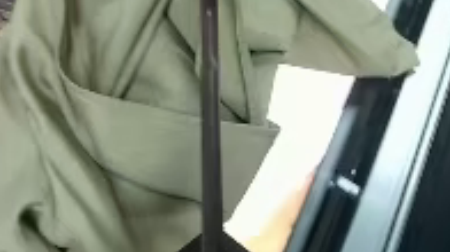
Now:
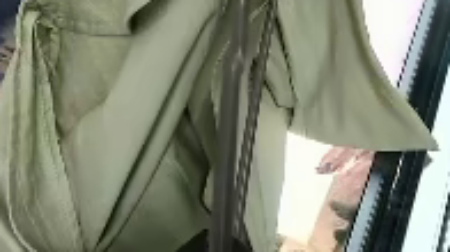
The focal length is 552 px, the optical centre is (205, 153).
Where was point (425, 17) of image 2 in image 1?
out of view
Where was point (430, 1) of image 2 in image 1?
out of view
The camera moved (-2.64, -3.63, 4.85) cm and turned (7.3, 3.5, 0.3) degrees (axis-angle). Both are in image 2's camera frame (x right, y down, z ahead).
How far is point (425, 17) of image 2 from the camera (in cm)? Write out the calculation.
Same point in image 1: out of view, so can't triangulate
Depth by eye ≈ 59.3 cm
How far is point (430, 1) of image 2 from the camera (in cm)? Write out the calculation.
Same point in image 1: out of view, so can't triangulate
Depth by eye ≈ 60.8 cm
